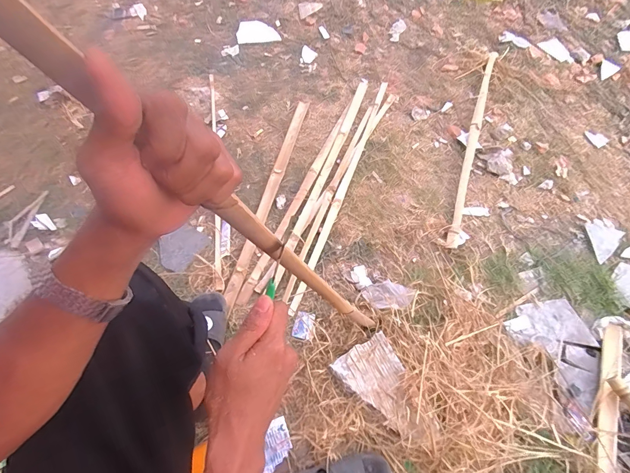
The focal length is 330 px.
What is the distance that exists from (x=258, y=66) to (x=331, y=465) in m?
1.254

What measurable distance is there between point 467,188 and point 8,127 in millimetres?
1684

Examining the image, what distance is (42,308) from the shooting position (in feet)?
0.757

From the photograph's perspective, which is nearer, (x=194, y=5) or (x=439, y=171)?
(x=439, y=171)

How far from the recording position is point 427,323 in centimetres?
75.7

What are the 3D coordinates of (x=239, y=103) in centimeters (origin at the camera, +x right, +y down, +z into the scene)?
(-26.3, -46.7, 117.1)

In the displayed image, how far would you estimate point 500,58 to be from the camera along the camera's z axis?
1146 millimetres

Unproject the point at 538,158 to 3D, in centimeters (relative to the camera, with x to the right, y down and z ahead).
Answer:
(65.9, -23.0, 98.1)

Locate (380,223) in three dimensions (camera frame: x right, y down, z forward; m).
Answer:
(0.175, -0.035, 0.895)

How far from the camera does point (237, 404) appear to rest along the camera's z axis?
0.892ft

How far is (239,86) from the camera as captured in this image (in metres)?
1.200

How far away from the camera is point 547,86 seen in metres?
1.105

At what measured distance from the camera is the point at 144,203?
198 millimetres

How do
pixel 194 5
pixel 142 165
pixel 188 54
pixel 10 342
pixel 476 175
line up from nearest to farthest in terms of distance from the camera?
pixel 142 165, pixel 10 342, pixel 476 175, pixel 188 54, pixel 194 5

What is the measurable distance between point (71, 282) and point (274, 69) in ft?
3.938

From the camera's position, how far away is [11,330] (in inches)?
9.31

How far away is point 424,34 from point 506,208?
0.764m

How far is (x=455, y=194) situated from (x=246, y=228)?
0.811m

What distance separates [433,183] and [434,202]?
74mm

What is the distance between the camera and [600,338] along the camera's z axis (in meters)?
0.732

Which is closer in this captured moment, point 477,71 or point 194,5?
point 477,71

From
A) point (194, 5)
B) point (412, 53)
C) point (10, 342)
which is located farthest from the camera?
point (194, 5)

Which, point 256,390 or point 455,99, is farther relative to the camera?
point 455,99
